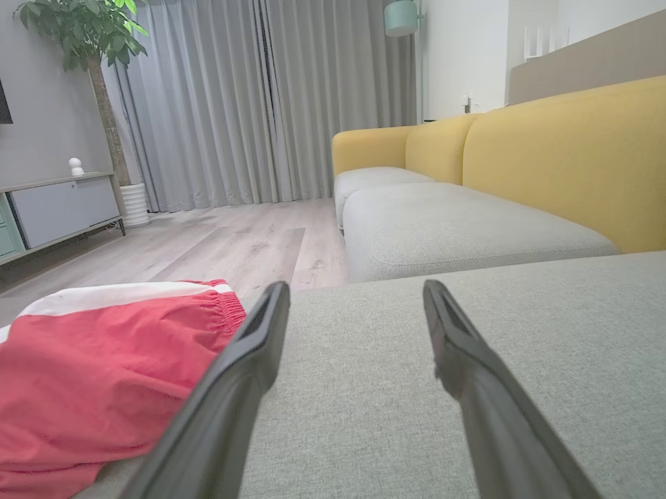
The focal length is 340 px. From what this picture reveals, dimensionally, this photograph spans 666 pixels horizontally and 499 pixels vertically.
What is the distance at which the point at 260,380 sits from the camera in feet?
0.254

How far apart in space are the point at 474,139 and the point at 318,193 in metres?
2.456

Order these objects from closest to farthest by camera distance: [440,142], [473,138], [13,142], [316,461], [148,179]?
[316,461]
[473,138]
[440,142]
[13,142]
[148,179]

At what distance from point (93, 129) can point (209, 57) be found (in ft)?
4.198

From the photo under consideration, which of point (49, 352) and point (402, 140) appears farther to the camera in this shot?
point (402, 140)

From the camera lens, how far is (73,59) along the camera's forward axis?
9.167 feet

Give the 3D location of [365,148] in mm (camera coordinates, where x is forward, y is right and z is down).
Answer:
(2864, 274, -843)

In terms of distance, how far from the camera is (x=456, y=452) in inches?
8.22

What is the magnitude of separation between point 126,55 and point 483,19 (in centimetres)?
268.0

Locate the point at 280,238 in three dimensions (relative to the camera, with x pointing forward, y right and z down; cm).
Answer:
(231.6, -34.7, -7.6)

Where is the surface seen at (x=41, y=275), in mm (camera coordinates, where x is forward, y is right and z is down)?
(1966, -1651, 148)

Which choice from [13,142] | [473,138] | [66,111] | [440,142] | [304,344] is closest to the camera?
[304,344]

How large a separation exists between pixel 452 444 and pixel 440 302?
0.572 feet

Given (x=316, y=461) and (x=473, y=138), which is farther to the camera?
(x=473, y=138)

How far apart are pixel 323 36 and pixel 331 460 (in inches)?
155.36

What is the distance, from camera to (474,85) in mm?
2154

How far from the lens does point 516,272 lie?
47.2 centimetres

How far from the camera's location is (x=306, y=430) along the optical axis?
0.786ft

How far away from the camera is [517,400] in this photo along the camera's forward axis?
0.203ft

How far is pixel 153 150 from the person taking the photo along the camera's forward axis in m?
3.680

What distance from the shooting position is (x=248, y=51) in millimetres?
3470

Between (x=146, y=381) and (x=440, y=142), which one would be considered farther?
(x=440, y=142)

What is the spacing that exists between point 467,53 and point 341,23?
172.0 centimetres
